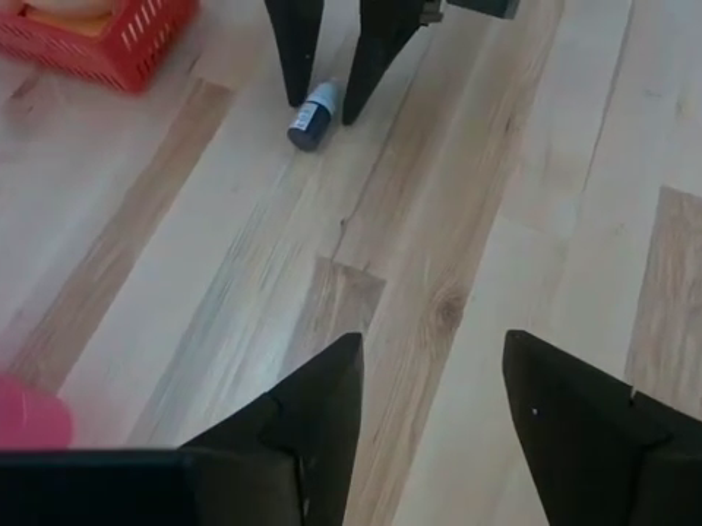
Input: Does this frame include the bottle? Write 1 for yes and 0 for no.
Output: 1
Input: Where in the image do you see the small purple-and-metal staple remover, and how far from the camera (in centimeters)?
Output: This photo doesn't show any small purple-and-metal staple remover.
